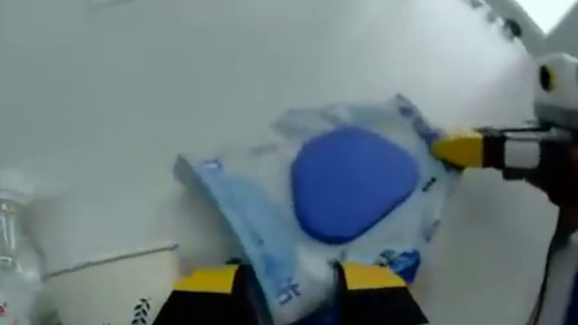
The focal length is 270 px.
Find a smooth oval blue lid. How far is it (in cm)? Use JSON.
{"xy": [351, 176], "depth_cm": 17.0}
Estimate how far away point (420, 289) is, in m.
0.179
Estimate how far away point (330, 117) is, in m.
0.207
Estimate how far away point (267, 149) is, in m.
0.179
